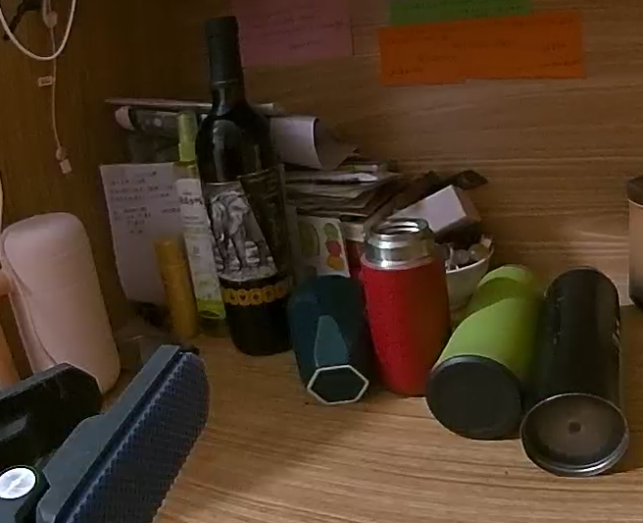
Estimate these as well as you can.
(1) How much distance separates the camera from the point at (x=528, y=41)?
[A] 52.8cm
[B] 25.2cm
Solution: A
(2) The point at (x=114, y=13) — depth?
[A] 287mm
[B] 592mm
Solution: B
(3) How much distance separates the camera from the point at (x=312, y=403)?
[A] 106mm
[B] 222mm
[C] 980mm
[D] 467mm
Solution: D
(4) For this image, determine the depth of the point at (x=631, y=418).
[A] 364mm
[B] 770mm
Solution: A
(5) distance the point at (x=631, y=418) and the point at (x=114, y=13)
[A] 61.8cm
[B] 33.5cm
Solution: A
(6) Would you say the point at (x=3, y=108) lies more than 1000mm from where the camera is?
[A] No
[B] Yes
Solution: A
